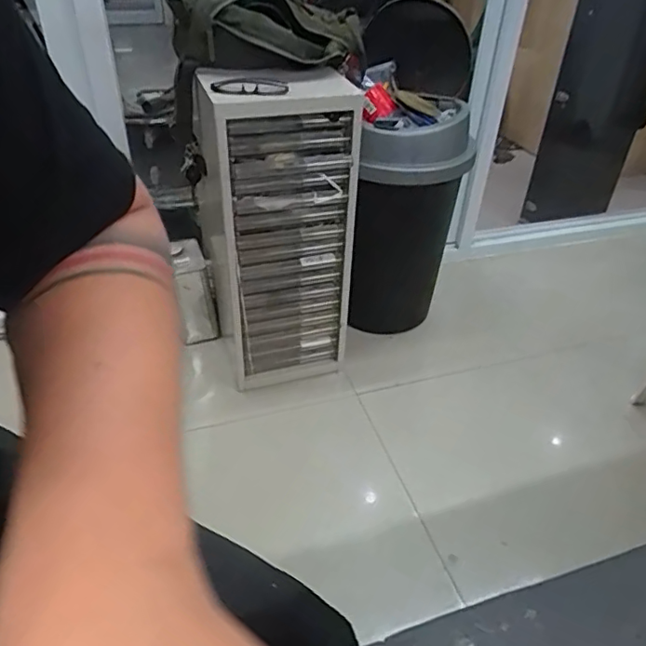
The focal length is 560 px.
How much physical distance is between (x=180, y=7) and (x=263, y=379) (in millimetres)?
853

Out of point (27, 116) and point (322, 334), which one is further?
point (322, 334)

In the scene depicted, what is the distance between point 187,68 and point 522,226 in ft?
4.404

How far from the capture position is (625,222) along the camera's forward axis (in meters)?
1.984

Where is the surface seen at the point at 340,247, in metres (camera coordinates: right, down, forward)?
(0.038, -0.169, 1.245)

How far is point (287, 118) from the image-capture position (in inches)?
41.57

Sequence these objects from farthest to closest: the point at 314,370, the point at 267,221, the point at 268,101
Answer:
the point at 314,370
the point at 267,221
the point at 268,101

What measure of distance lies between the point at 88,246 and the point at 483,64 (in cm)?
177.0

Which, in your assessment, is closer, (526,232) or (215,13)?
(215,13)

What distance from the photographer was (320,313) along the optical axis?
4.405 ft

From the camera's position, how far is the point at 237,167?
106.8 centimetres

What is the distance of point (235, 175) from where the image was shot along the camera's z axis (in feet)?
3.510

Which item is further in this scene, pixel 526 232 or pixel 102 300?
pixel 526 232

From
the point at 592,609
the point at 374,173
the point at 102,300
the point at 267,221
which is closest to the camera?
the point at 592,609

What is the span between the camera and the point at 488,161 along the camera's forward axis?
1.928m

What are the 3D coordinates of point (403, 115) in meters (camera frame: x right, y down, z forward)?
(0.186, -0.478, 1.291)

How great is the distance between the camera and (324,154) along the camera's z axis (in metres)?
1.101

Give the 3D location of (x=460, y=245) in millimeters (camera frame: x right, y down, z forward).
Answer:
(471, -267, 1920)

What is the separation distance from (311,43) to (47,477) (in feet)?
3.572

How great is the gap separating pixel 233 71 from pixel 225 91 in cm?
6.6

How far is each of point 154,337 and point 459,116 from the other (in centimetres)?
127.7

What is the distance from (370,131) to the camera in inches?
49.35

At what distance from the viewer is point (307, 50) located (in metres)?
1.093
